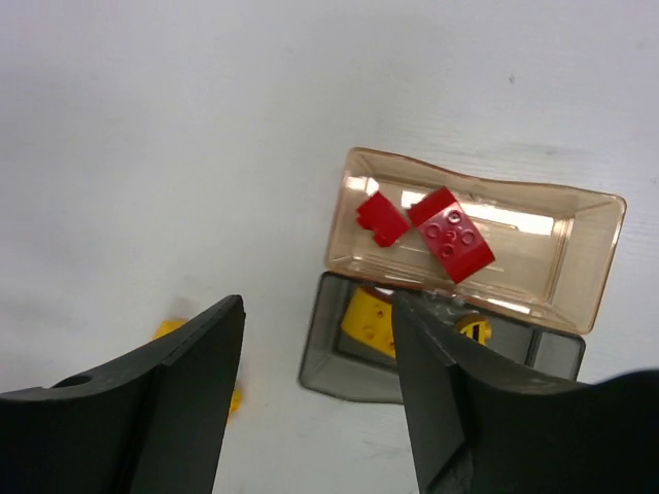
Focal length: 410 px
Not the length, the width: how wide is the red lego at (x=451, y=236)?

3.1 cm

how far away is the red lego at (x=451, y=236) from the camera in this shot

26.4 cm

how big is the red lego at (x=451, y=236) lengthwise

5.8 cm

